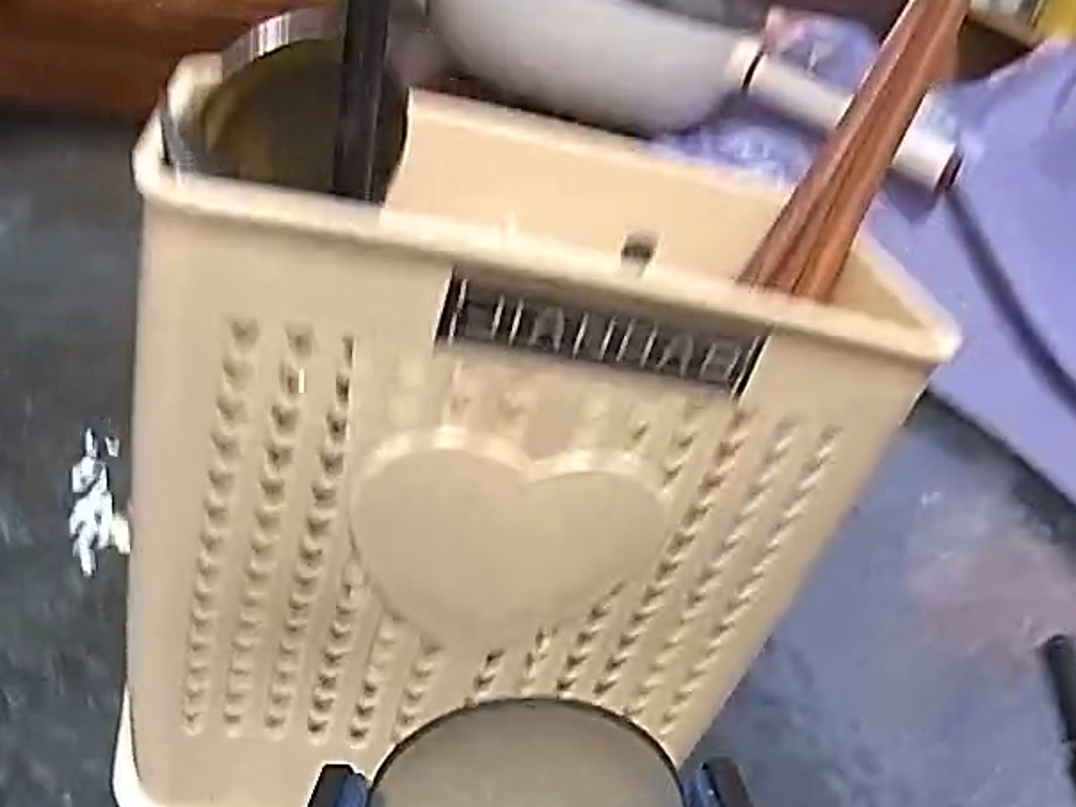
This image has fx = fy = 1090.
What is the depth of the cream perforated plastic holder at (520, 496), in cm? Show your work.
Physical span ~ 13.0 cm
Opposite edges: (135, 464), (862, 487)
Span in the image = sqrt((862 - 135)**2 + (487 - 464)**2) = 727 px
Depth = focal length * physical span / span in the image = 1090 * 13.0 / 727 = 19.5 cm
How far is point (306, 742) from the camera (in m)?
0.224
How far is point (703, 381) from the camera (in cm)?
17.7
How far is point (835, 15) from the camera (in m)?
0.963
